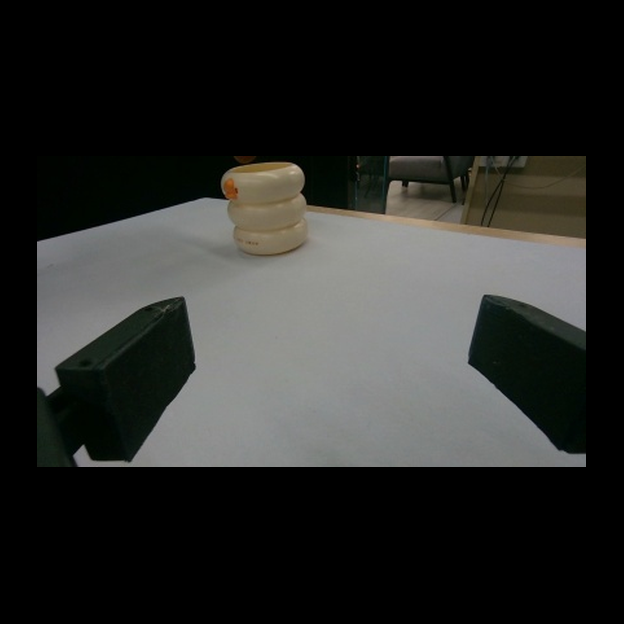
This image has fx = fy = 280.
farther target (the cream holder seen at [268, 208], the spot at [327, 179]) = the spot at [327, 179]
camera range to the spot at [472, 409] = 162 mm
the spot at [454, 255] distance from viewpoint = 333 mm
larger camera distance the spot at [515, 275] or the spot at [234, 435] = the spot at [515, 275]
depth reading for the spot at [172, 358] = 77 mm
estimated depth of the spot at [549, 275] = 277 mm
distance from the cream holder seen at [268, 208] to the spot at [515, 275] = 276 mm
